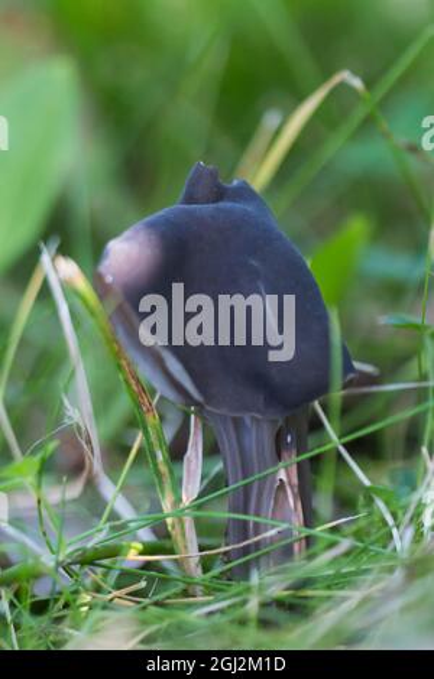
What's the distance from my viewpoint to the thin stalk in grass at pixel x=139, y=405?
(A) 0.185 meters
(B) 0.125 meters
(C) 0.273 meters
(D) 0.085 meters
(C)
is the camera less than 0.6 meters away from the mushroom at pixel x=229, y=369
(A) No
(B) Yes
(B)
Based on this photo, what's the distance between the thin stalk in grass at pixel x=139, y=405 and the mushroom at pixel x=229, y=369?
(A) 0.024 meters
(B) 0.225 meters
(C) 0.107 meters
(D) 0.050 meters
(A)
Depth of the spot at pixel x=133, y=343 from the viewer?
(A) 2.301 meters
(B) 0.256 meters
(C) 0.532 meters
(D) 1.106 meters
(B)
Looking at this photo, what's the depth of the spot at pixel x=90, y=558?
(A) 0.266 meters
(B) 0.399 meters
(A)
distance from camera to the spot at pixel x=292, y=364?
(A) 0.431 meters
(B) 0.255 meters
(B)
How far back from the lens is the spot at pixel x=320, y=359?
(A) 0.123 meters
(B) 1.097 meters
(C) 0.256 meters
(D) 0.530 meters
(C)
